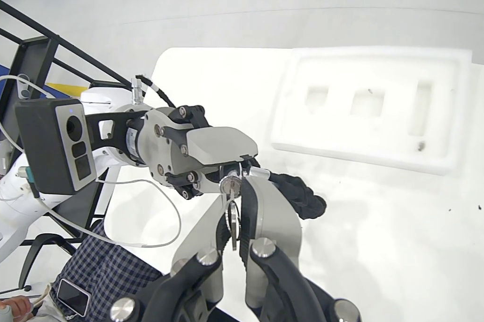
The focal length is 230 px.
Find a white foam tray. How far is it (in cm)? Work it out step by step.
Position in the image: (372, 155)
Opposite edges: (282, 89), (463, 114)
Span in pixels = sqrt((463 - 282)**2 + (114 - 89)**2) = 183 px
True span ~ 31.6 cm
Distance = focal length * true span / span in pixels = 230 * 31.6 / 183 = 39.7 cm
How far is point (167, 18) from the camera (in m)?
1.567
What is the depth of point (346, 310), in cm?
6.8
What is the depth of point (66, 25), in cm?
220.9
